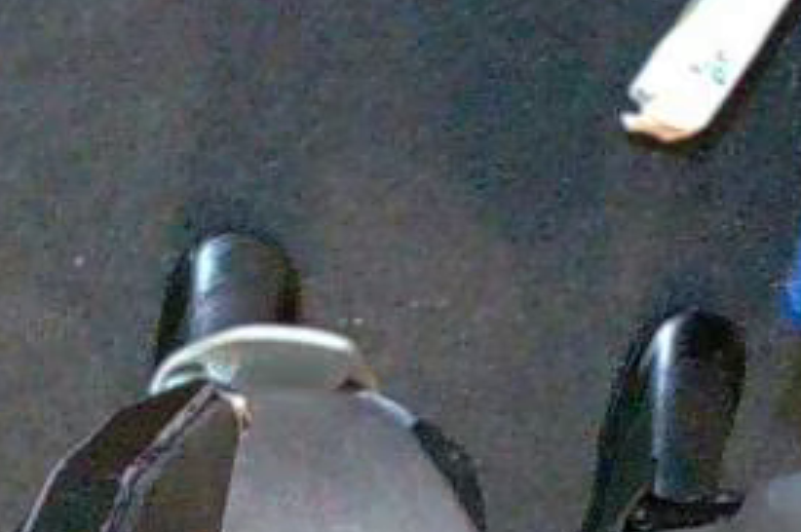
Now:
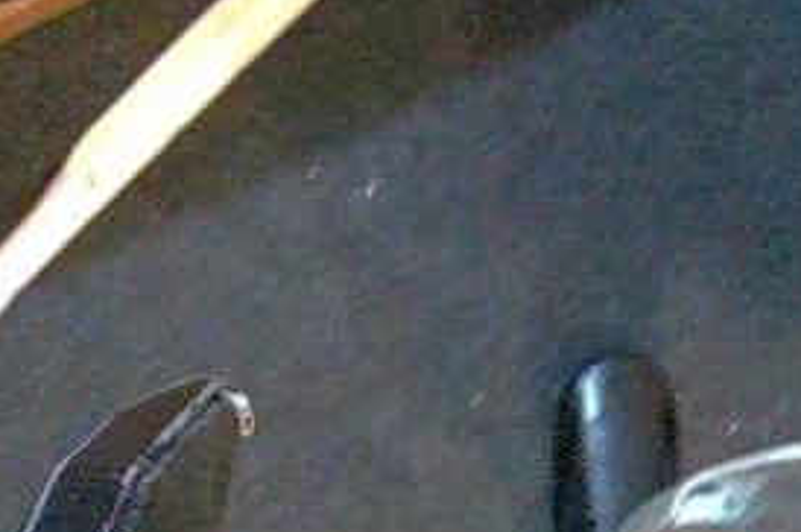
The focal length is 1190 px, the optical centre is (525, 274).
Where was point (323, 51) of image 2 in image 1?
out of view
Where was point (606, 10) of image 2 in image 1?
out of view
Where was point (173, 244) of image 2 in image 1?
out of view
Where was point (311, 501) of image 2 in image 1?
out of view
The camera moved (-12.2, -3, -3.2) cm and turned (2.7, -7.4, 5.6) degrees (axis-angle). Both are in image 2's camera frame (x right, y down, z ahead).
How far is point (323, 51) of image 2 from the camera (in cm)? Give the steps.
Same point in image 1: out of view, so can't triangulate
Depth ≈ 65.2 cm
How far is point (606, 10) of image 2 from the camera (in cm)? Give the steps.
Same point in image 1: out of view, so can't triangulate
Depth ≈ 67.3 cm
